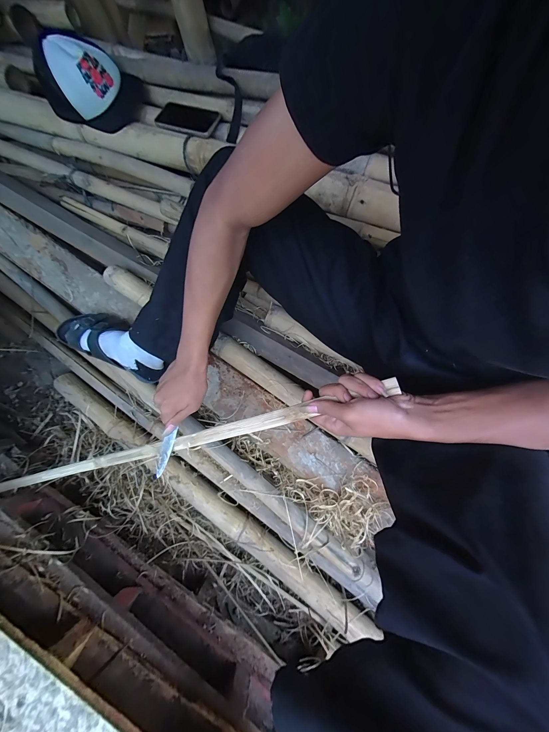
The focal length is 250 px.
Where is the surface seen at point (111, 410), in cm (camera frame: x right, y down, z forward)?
(-48.8, 13.4, 76.1)

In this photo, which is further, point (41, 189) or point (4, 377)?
point (4, 377)

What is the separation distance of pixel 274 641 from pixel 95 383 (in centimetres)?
79.8

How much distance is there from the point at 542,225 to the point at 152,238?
0.76 meters

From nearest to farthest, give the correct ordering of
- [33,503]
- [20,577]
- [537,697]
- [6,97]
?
[537,697] → [20,577] → [33,503] → [6,97]

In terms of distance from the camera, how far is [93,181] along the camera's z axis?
683 millimetres

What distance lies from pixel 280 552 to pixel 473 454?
1.870 feet

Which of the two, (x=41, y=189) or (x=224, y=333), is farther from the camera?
(x=41, y=189)

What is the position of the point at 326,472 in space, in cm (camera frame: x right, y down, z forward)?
(11.7, 23.7, 56.6)

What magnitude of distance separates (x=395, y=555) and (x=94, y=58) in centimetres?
112.1

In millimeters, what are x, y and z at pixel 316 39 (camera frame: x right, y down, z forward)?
(27, -207, 161)

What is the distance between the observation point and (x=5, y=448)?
697 millimetres

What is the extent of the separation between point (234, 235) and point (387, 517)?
61.3 centimetres

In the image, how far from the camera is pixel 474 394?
0.30m

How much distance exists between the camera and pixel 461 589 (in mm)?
183

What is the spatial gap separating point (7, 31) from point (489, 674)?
156.5 cm

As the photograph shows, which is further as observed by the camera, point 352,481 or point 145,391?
point 145,391

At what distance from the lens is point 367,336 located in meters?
0.46

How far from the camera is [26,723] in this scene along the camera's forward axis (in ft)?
1.15

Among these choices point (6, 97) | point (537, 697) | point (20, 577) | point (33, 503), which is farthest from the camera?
point (6, 97)

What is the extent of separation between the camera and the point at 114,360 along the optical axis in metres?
0.56

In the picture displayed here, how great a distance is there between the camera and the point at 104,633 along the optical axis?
461mm

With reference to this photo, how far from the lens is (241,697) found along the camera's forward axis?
18.48 inches
